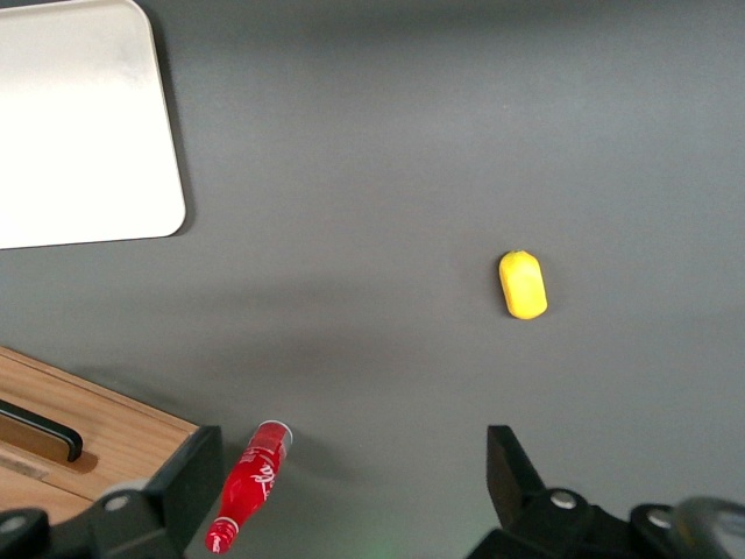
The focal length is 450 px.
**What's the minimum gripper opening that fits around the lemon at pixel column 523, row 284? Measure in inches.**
That'd be about 1.9 in.

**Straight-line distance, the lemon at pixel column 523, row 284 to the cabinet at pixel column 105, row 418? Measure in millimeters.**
About 550 mm.

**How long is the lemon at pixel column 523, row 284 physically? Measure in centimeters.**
My estimate is 8.0 cm.

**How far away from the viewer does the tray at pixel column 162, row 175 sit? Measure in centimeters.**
It's 53.6 cm away.

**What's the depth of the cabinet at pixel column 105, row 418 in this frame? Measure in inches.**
The depth is 22.7 in.

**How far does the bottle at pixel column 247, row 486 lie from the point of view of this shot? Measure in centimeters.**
Close to 50.7 cm.

